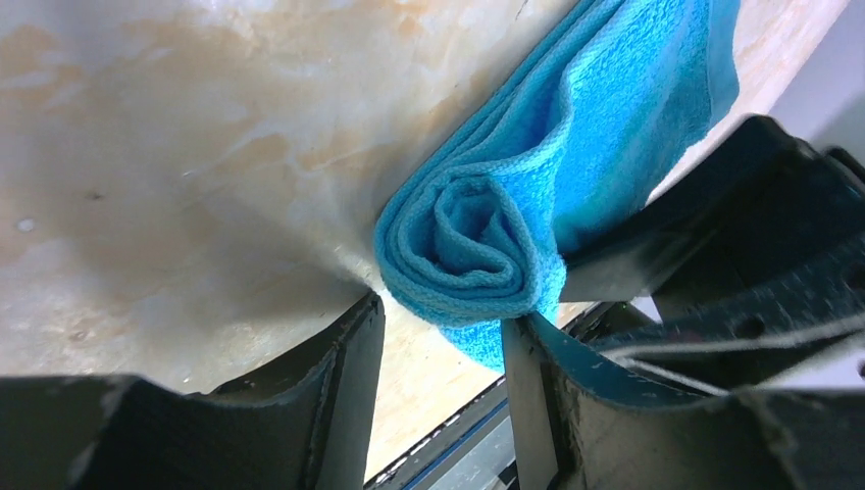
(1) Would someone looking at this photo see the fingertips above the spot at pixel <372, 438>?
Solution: Yes.
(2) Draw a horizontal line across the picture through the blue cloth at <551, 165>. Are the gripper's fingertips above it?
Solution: No.
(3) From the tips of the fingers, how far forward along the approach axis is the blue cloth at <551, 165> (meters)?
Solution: The blue cloth at <551, 165>: 0.019 meters.
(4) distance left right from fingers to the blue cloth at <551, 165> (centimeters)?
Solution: 3.2 centimeters to the right.
